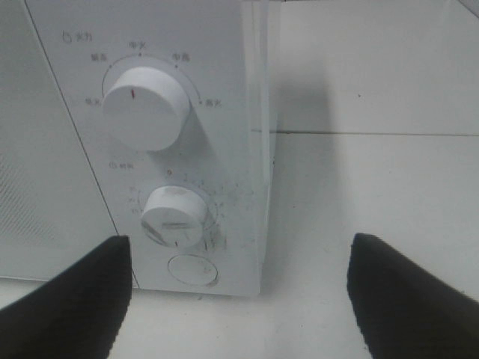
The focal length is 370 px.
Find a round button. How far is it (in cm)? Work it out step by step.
Pixel: (147, 105)
Opposite edges: (109, 90), (182, 127)
Size in pixels = sqrt((182 - 109)^2 + (127 - 90)^2) = 82 px
Actual size: about 3.5 cm
Distance from the camera = focal length * actual size / size in pixels = 370 * 3.5 / 82 = 15.8 cm
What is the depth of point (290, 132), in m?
0.499
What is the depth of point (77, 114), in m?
0.196
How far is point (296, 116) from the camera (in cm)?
52.0
